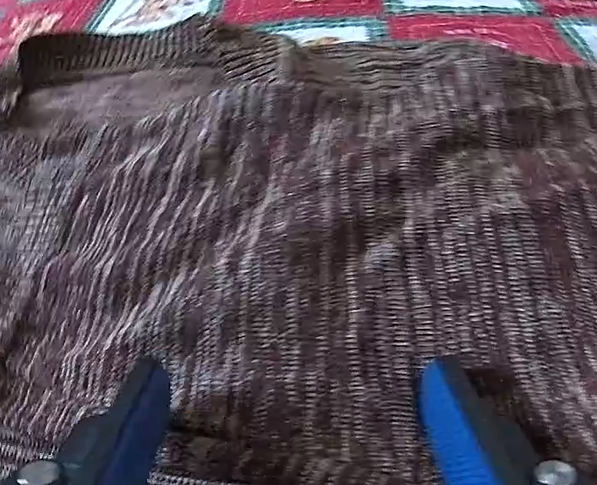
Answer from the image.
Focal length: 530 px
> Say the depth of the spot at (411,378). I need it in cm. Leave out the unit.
11.8
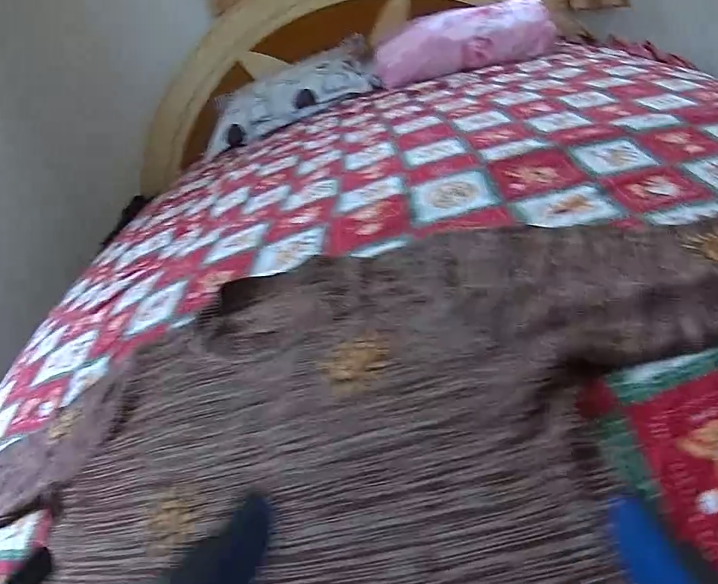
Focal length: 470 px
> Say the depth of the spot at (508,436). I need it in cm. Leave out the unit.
19.1
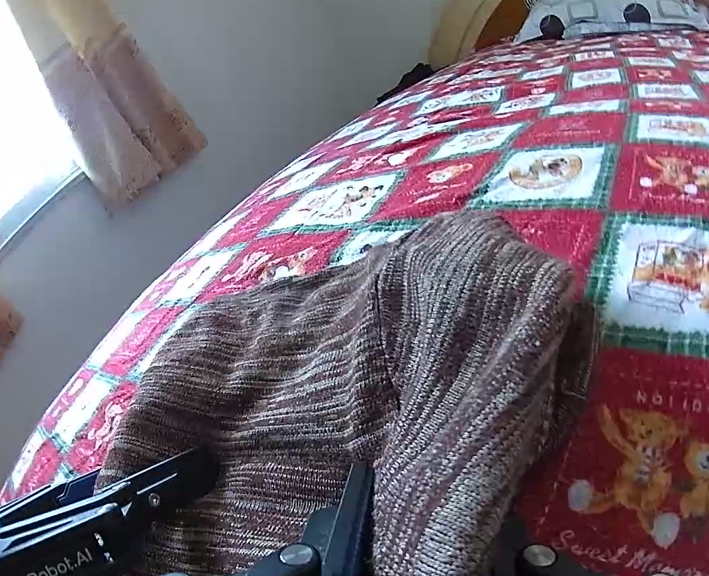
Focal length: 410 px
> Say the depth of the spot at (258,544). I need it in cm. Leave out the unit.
11.1
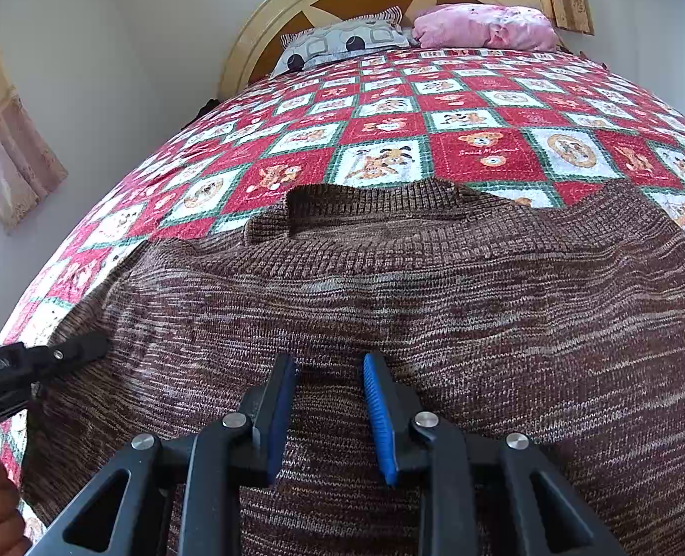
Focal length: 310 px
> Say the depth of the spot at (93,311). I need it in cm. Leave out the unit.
17.0
